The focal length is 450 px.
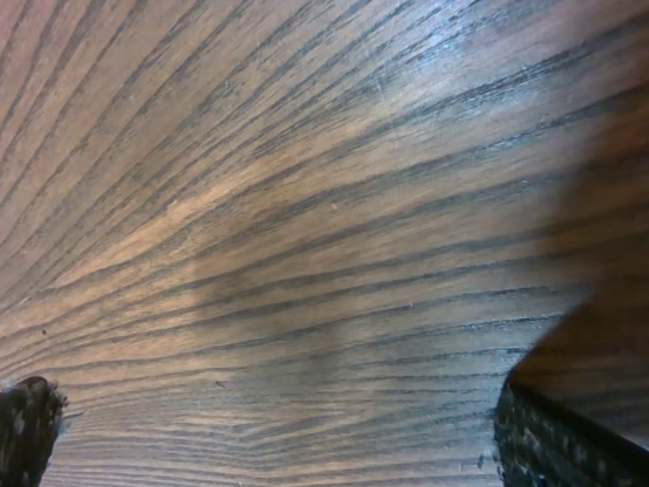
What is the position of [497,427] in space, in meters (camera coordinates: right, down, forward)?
(0.037, 0.040, 0.100)

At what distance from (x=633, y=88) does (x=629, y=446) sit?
2.11 inches

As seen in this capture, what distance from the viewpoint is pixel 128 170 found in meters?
0.122

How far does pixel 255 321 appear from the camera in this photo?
0.125 metres

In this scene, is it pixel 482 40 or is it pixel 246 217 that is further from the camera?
pixel 246 217

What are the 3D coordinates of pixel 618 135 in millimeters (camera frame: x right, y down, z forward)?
(45, -17, 73)

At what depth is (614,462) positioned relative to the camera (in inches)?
2.67

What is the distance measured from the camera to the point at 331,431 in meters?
0.130

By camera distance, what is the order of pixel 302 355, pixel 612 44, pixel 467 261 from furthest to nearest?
pixel 302 355, pixel 467 261, pixel 612 44

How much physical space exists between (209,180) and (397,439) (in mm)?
84

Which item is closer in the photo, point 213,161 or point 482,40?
point 482,40

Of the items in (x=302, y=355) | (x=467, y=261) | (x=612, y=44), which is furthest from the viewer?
(x=302, y=355)

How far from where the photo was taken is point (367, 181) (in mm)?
94

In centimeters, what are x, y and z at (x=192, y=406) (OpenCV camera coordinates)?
(-4.8, 5.9, 15.7)

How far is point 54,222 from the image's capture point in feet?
0.490

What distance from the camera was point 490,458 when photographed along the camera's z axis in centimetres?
10.9

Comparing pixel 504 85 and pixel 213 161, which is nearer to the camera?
pixel 504 85

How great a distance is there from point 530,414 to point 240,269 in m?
0.074

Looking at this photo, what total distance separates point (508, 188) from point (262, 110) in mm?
52

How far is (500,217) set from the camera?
3.36 inches

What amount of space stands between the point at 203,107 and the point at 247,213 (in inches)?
1.07

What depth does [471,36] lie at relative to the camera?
2.96 inches
